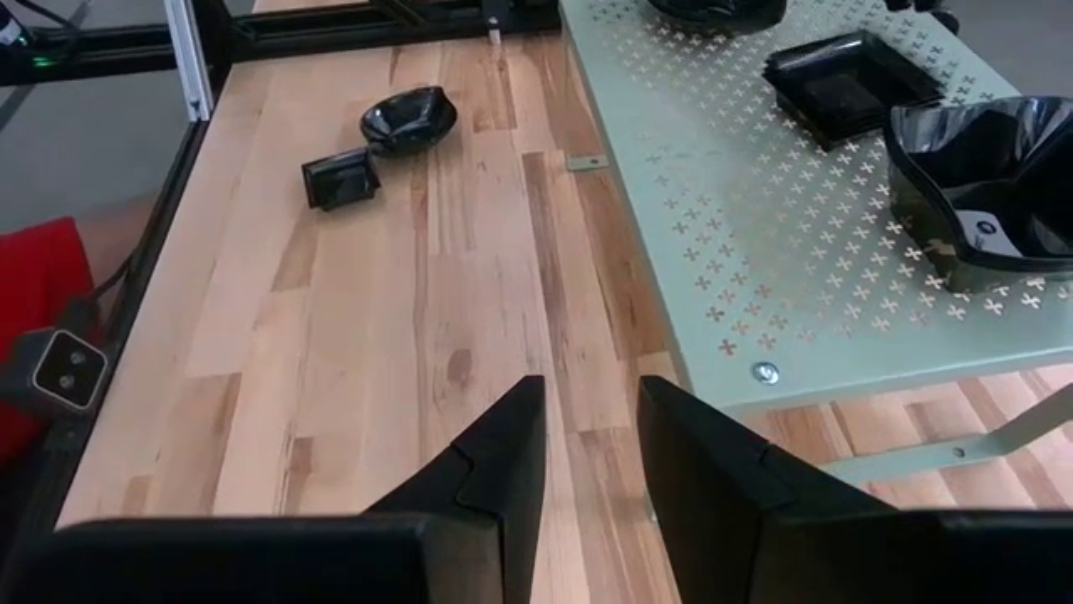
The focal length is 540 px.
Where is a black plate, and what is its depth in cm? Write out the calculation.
Location: (840, 78)
Endpoints: (785, 110), (900, 56)
Apparent size = sqrt((900 - 785)**2 + (110 - 56)**2) = 127 px
Actual size ~ 6.5 cm
Depth = focal length * actual size / apparent size = 540 * 6.5 / 127 = 27.6 cm
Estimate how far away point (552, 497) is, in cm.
32.7
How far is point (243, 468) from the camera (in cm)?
34.3
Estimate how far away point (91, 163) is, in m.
0.533
